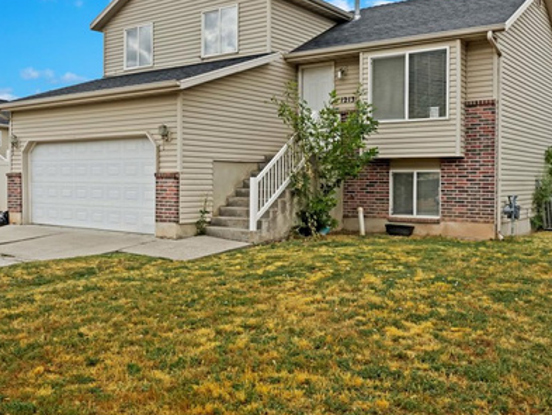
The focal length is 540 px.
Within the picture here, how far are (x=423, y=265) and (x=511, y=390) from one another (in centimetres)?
443

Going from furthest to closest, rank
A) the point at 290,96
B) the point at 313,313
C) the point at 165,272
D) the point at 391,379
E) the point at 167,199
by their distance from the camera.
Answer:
the point at 290,96
the point at 167,199
the point at 165,272
the point at 313,313
the point at 391,379

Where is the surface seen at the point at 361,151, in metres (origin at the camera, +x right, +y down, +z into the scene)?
(2.00, -1.33, 12.63)

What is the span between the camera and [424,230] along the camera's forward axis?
41.7 feet

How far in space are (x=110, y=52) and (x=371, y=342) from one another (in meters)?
14.7

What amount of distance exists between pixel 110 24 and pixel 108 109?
5.91 meters

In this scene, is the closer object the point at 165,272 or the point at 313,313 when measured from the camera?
the point at 313,313

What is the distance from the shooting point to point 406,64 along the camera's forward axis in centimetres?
1217

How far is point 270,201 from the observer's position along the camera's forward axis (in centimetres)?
1139

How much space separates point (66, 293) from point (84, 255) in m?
3.06

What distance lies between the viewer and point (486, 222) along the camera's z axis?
1196 cm

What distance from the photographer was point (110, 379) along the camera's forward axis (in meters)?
4.21

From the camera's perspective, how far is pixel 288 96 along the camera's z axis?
13.7m

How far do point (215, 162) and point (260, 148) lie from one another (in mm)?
1726

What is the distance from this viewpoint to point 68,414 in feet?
11.9

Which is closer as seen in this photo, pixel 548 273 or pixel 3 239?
pixel 548 273

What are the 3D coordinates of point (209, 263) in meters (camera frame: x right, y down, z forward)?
(-1.09, 0.91, 8.82)

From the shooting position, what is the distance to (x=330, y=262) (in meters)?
8.61

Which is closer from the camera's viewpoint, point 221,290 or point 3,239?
point 221,290

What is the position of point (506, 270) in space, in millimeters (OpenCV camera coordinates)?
(3466, 942, 8333)

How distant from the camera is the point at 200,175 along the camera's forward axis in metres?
11.6

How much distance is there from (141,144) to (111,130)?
90 centimetres

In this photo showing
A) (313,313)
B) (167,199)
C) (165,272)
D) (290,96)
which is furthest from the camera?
(290,96)
